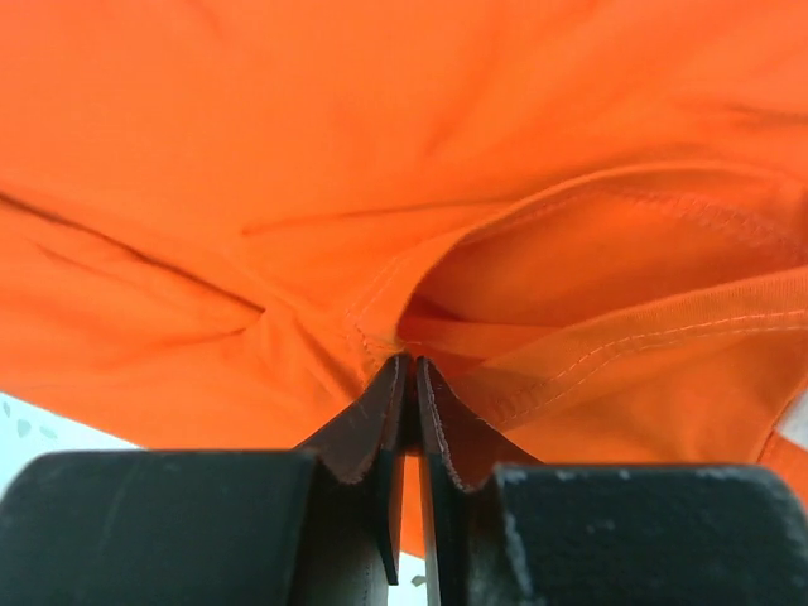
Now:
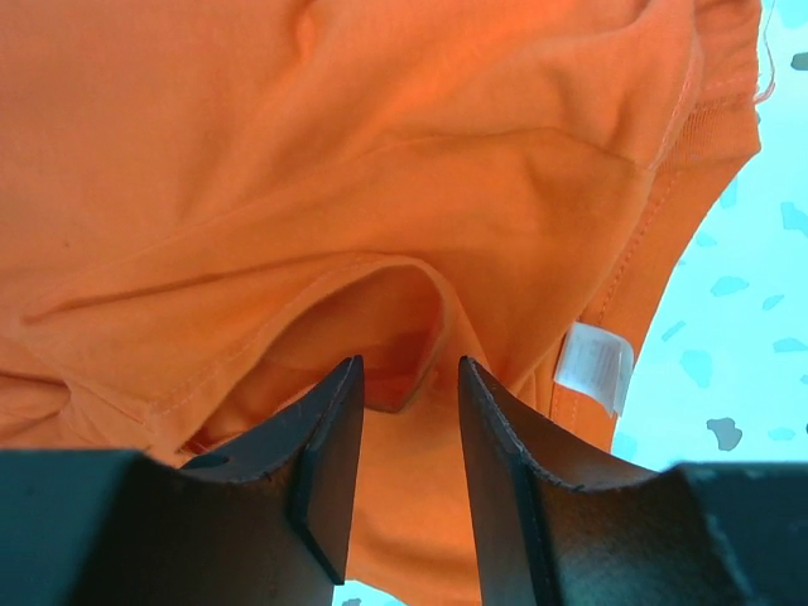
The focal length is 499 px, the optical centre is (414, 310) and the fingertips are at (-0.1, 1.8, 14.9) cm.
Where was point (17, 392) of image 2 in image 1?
[217, 301]
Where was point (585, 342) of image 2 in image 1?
out of view
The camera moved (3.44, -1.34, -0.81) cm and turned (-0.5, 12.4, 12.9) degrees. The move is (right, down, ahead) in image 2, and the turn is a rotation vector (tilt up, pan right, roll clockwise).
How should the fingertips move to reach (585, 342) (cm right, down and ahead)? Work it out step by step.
Match in image 1: out of view, so can't triangulate
Estimated depth ≈ 18.0 cm
Right of the camera = (x − centre x) × depth / focal length = (585 − 414) × 18.0 / 499 = 6.2 cm
Down from the camera = (y − centre y) × depth / focal length = (342 − 310) × 18.0 / 499 = 1.2 cm
Offset = (right, down, depth) − fingertips = (6.2, 1.2, 18.0) − (-0.1, 1.8, 14.9) = (6.3, -0.6, 3.1) cm
Between the fingers? no
